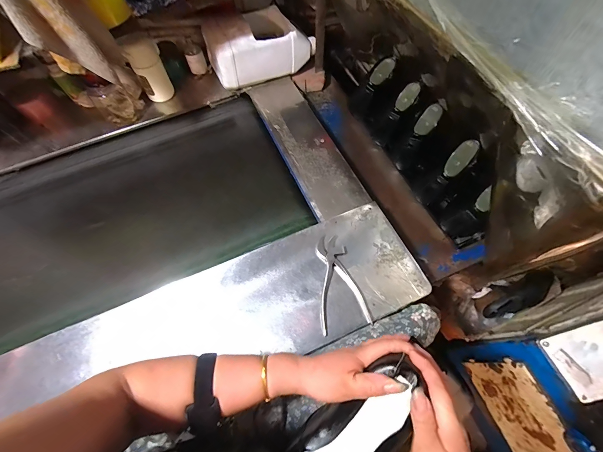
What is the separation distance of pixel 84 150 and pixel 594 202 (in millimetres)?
1030

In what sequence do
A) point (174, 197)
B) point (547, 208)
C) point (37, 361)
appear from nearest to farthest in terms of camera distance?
point (547, 208) → point (37, 361) → point (174, 197)

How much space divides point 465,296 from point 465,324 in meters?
0.09

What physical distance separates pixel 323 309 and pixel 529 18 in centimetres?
50.1

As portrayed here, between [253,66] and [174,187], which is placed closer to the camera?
[174,187]

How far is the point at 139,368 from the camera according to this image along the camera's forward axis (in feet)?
1.10

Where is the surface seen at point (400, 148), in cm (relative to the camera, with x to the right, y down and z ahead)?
(25.0, -19.5, 73.6)

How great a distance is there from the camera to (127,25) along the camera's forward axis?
0.58 meters

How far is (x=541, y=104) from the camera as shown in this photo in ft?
1.21

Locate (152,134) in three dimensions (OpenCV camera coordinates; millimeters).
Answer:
(-407, -251, 800)

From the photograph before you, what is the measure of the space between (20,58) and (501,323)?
1338mm

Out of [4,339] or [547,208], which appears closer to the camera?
[547,208]

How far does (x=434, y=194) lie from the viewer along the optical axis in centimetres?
70.8

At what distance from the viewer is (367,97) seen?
2.573 ft

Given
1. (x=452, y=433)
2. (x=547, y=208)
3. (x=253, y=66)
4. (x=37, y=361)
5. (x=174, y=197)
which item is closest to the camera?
(x=452, y=433)

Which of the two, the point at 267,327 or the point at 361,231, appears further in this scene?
the point at 361,231

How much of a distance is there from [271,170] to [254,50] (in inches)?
13.42

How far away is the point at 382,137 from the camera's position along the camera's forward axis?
0.80 m

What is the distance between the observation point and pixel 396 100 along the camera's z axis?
2.432 ft

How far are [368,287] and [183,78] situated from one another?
2.658ft

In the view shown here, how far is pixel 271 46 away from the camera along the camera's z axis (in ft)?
2.58

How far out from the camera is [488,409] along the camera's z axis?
35.54 inches

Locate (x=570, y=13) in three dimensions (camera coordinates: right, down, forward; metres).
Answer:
(0.273, -0.216, 0.296)
